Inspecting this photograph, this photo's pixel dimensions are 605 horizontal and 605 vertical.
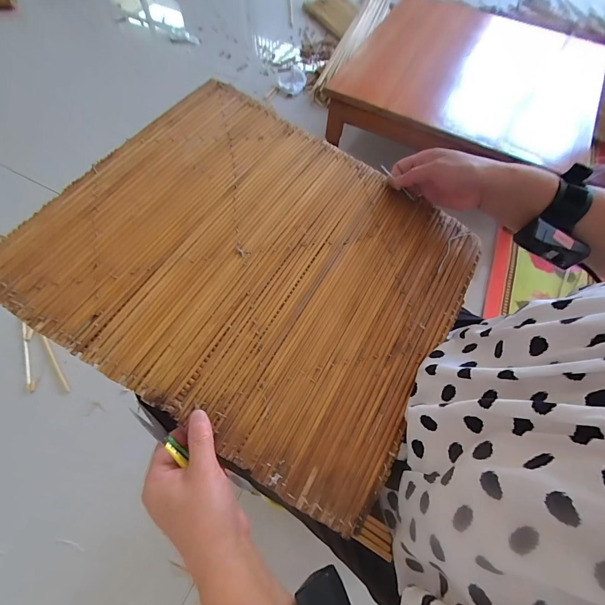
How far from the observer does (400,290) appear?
383 mm

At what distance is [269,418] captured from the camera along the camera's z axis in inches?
12.06

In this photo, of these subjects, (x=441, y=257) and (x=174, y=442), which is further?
(x=441, y=257)

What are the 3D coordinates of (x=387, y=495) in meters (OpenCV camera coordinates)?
(0.092, 0.210, 0.332)

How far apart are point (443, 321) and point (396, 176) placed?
0.201 metres

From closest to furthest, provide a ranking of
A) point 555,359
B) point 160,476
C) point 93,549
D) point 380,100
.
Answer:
point 555,359
point 160,476
point 93,549
point 380,100

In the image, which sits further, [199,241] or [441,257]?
[441,257]

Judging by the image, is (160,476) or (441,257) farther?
(441,257)

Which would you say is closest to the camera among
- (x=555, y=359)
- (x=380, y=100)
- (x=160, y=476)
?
(x=555, y=359)

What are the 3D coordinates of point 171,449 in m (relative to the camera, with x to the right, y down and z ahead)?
(-0.117, 0.131, 0.271)

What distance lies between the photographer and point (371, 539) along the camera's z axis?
0.300 metres

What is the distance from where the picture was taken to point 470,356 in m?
0.322

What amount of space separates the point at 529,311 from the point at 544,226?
137 mm

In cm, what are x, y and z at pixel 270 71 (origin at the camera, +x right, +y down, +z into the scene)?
(-14.1, -100.7, 139.0)

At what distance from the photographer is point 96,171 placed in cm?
36.0

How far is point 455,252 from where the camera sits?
420 millimetres

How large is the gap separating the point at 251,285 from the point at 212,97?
285 millimetres

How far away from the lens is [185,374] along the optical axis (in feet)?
1.012

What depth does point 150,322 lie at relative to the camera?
0.315 m

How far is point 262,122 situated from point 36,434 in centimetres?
78.0

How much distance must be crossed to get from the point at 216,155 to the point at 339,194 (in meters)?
0.166

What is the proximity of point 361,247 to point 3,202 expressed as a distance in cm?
121.3

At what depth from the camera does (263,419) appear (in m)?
0.306
